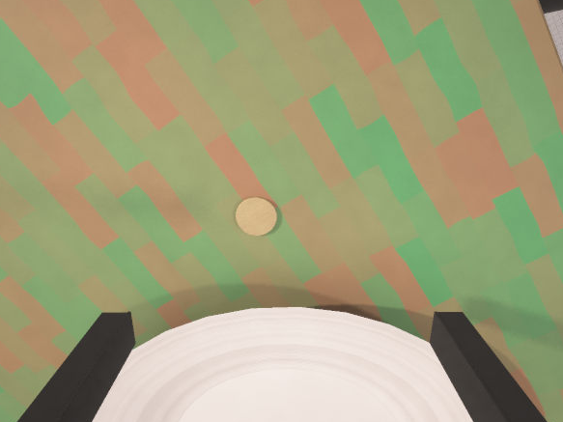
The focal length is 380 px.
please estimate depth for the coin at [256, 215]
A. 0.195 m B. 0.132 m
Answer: A
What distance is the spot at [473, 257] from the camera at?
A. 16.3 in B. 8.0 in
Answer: B
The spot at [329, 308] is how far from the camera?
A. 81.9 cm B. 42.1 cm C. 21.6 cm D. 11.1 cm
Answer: C
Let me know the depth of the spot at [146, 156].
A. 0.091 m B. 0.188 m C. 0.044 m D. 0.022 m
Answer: B
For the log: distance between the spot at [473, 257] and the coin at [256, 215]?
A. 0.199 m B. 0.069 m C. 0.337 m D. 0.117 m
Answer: D
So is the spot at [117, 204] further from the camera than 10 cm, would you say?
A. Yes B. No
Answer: A
